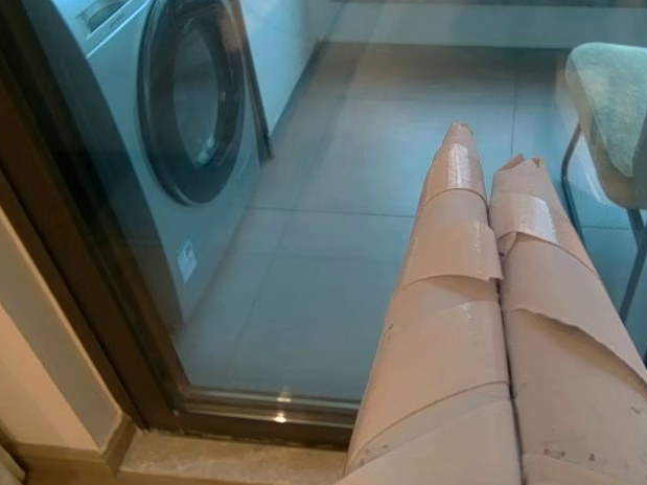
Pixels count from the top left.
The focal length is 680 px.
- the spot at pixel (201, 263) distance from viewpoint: 111.1 cm
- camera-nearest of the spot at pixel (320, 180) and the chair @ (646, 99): the chair @ (646, 99)
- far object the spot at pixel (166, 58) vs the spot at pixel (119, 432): the spot at pixel (119, 432)
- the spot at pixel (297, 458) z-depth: 127.4 cm
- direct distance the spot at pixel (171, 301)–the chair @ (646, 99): 81.4 cm
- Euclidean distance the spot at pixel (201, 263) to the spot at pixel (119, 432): 43.2 cm
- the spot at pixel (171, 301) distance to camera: 118.5 cm
